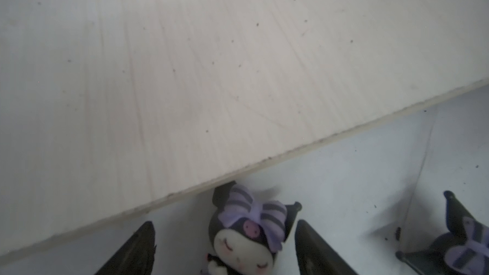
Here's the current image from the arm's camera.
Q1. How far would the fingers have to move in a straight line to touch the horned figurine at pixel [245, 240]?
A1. 1.6 cm, roughly.

